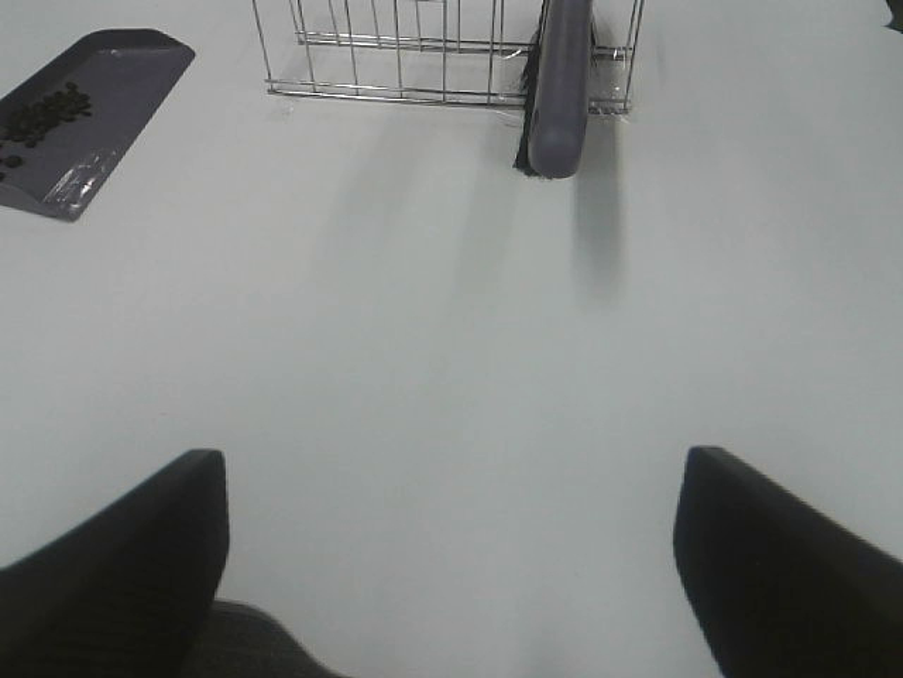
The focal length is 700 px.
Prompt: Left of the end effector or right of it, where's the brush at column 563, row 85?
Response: right

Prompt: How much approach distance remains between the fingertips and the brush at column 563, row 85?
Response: about 27.9 cm

